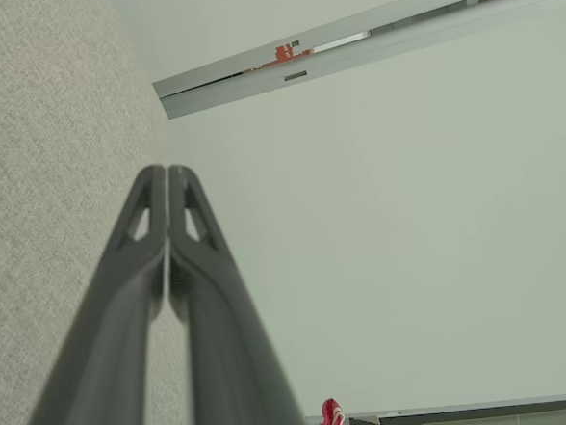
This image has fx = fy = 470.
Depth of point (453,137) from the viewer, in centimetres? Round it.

about 85 centimetres

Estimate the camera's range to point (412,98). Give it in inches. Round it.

about 31 inches

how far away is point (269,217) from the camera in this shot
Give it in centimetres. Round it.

about 94 centimetres

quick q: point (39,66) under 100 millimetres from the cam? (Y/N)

N

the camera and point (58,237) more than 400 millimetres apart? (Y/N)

N

